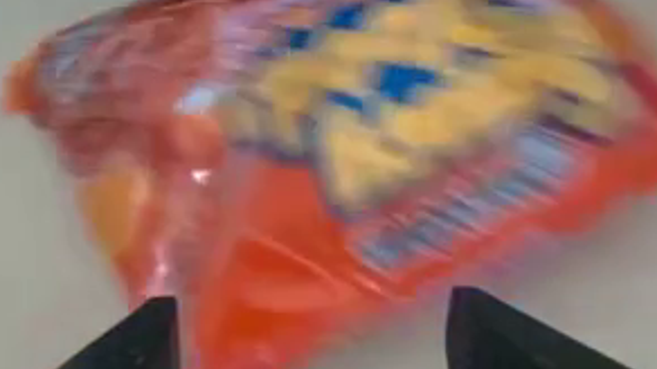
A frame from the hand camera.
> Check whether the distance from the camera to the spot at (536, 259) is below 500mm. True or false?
True.
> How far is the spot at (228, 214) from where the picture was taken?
Roughly 15cm.
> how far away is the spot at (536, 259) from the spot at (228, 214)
Roughly 8cm.
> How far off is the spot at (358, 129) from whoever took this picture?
Roughly 16cm.
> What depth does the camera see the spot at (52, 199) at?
Roughly 19cm.
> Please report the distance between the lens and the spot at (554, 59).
Roughly 16cm.
